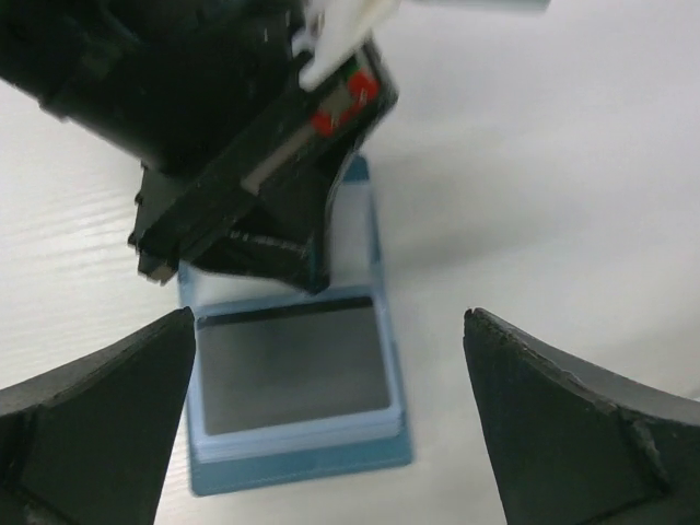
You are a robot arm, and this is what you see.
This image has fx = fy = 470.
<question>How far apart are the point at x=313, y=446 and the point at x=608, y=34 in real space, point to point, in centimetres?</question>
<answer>29.0 centimetres.</answer>
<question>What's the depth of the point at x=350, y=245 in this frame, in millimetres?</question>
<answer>244 millimetres.</answer>
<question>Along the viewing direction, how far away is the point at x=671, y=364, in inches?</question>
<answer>10.2 inches.</answer>
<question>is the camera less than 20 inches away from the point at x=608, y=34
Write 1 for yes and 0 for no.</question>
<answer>1</answer>
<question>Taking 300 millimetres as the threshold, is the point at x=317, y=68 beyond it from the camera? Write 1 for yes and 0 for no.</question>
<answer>0</answer>
